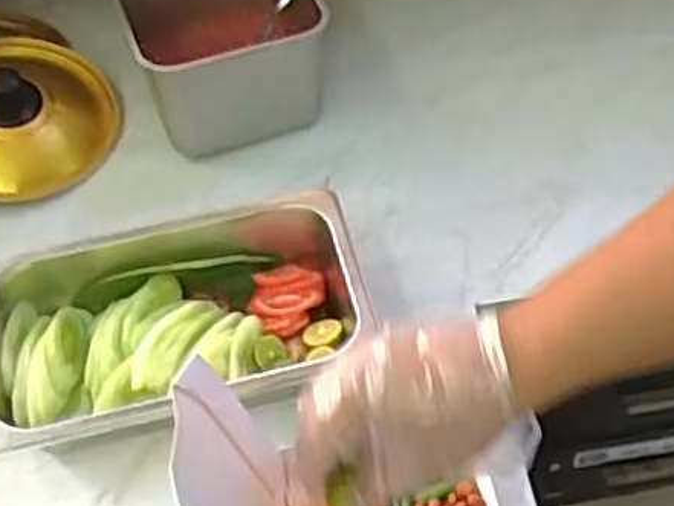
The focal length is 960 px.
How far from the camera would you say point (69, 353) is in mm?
665

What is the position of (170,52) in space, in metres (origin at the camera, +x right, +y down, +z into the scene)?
(-0.148, -0.178, 0.860)

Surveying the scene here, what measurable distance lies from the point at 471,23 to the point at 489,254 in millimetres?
280

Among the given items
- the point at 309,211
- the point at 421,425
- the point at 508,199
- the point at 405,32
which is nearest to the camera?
the point at 421,425

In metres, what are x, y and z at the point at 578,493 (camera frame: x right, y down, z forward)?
(0.278, 0.277, 1.088)

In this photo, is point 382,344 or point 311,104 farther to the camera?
point 311,104

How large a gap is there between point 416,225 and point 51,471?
12.89 inches

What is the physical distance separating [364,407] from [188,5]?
50.2 centimetres

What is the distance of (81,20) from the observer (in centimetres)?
95.6

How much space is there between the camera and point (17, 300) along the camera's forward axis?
2.242 ft

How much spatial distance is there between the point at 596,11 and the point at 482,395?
65.1cm

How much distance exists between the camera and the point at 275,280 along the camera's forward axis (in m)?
0.707

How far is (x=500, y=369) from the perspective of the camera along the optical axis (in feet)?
1.446

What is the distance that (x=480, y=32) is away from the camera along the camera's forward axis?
0.915 metres

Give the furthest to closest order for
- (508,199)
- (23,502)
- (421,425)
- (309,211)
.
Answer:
1. (508,199)
2. (309,211)
3. (23,502)
4. (421,425)

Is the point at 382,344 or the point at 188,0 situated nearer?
the point at 382,344

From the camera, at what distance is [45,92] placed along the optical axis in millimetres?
825

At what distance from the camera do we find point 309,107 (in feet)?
2.695

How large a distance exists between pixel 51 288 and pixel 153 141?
180mm

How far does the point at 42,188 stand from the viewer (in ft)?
2.619

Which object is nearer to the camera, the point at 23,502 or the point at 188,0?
the point at 23,502

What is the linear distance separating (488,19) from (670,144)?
0.223m

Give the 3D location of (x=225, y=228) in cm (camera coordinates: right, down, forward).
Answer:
(-8.1, -1.8, 70.1)
